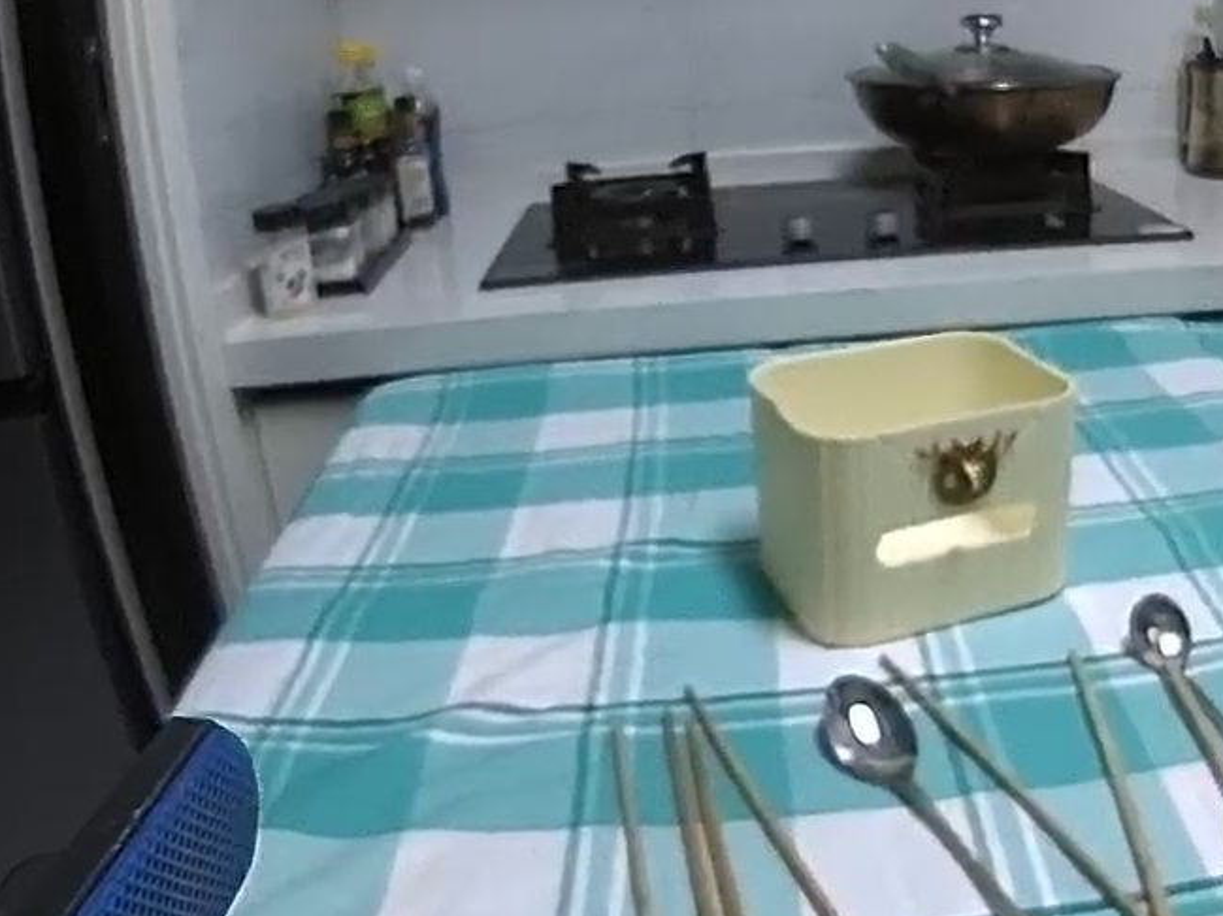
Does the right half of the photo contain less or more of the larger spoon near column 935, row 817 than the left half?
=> more
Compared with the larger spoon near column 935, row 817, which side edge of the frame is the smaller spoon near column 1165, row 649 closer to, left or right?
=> right
